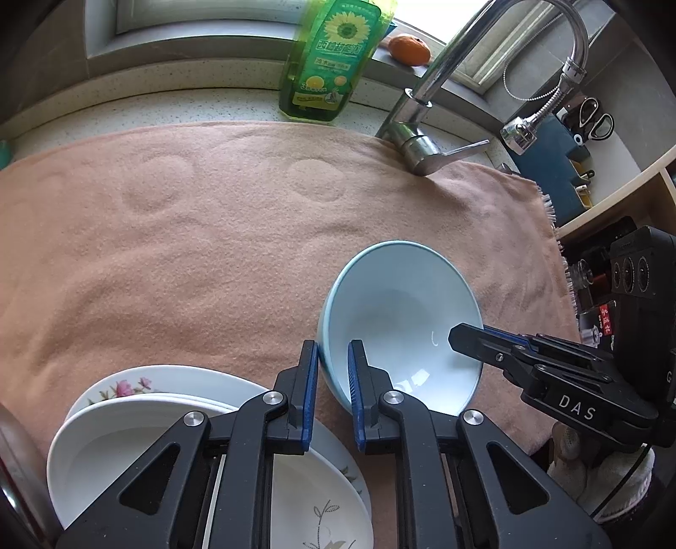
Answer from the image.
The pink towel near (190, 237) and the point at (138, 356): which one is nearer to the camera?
point at (138, 356)
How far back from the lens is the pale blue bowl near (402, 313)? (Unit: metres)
0.168
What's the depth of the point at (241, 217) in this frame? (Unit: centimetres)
17.8
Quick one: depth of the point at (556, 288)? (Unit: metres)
0.332
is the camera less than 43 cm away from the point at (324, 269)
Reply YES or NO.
YES
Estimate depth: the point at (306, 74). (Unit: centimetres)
22.5
